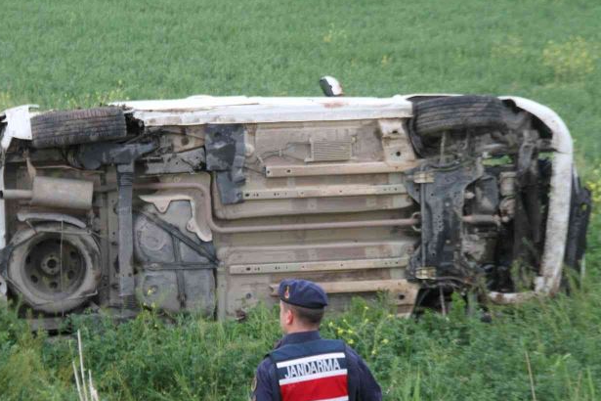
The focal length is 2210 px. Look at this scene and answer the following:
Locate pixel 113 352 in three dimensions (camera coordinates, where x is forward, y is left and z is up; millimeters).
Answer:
(15662, 1322, -1076)

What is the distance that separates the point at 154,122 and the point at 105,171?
65 cm

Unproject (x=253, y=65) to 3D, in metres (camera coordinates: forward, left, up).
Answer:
(37.18, 0.79, 2.27)

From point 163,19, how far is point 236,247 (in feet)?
89.3

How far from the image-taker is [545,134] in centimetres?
1767

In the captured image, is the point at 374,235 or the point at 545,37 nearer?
the point at 374,235

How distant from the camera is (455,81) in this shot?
3566cm

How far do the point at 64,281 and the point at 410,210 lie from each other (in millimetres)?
2819

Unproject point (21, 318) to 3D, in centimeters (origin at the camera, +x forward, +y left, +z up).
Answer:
(1661, 210, -88)

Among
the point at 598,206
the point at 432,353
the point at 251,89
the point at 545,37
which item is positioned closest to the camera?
the point at 432,353

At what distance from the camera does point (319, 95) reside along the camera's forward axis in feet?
107

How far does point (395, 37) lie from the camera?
4239cm

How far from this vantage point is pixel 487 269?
1777 cm

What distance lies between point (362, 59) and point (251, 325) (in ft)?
75.2

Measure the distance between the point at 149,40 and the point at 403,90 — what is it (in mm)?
8587

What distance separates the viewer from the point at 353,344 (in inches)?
623

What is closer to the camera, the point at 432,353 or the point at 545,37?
the point at 432,353

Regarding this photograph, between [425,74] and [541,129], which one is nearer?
[541,129]

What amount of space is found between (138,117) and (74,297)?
1426 millimetres

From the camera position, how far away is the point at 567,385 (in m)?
14.2

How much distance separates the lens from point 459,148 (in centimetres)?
1747

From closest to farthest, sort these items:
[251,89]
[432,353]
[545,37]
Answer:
[432,353] → [251,89] → [545,37]

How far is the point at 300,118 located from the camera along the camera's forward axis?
16.9 m
